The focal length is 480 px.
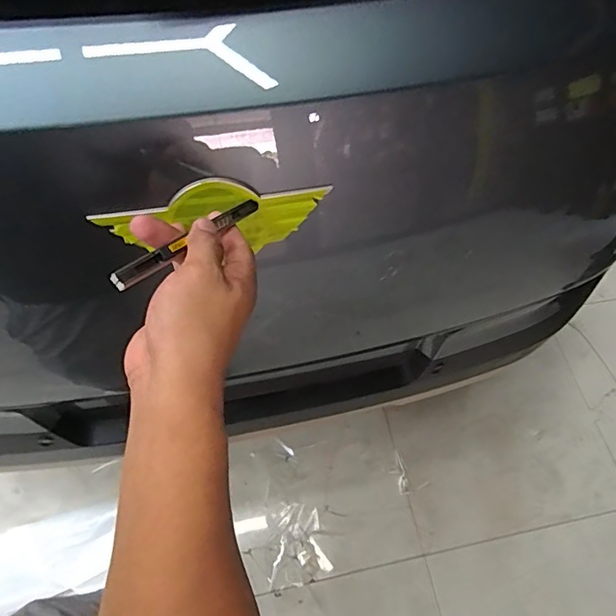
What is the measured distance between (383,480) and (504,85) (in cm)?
94.1

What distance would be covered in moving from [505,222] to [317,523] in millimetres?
813

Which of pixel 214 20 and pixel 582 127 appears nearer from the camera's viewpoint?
pixel 214 20

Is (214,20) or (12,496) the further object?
(12,496)

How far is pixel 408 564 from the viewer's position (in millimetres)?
1150

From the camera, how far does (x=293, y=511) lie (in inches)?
46.61

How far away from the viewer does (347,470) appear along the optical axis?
1247 mm

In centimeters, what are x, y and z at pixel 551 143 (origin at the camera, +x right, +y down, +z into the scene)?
(36.5, -24.6, 71.2)

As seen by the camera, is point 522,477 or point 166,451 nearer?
point 166,451

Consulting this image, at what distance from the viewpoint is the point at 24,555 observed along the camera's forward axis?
1.142 m

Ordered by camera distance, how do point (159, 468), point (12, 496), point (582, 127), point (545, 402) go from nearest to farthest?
1. point (159, 468)
2. point (582, 127)
3. point (12, 496)
4. point (545, 402)

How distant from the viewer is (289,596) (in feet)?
3.609

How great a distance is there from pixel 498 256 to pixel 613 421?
2.911 ft

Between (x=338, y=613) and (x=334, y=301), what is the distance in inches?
30.89

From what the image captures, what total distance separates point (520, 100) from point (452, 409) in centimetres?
83.6

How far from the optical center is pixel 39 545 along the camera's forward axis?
115.1 centimetres

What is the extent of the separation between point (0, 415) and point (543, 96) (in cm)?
88.6

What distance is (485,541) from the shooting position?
117.6 cm

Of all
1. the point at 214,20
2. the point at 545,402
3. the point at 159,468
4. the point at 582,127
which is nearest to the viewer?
the point at 159,468

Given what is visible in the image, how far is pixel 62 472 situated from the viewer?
1198mm

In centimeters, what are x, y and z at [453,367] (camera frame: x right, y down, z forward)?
(25.3, 10.3, 83.3)

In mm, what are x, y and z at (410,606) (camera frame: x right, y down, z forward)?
(236, 688, 1106)

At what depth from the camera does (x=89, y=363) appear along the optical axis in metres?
0.658
